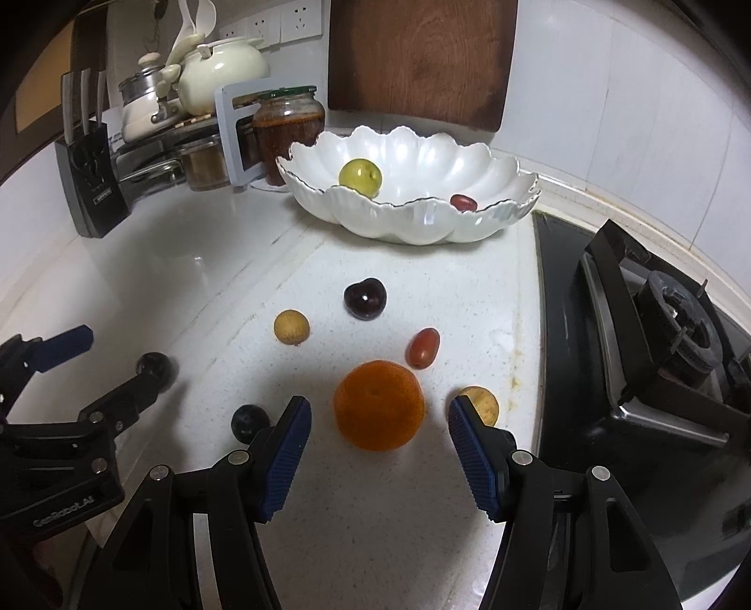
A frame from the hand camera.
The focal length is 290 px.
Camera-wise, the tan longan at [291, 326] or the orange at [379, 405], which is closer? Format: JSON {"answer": "orange"}
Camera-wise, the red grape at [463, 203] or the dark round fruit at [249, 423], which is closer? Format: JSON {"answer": "dark round fruit"}
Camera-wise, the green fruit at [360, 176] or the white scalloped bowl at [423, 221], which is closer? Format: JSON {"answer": "white scalloped bowl"}
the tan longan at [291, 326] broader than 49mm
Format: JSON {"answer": false}
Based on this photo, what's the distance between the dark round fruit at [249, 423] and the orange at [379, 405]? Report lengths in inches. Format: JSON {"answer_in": 2.8}
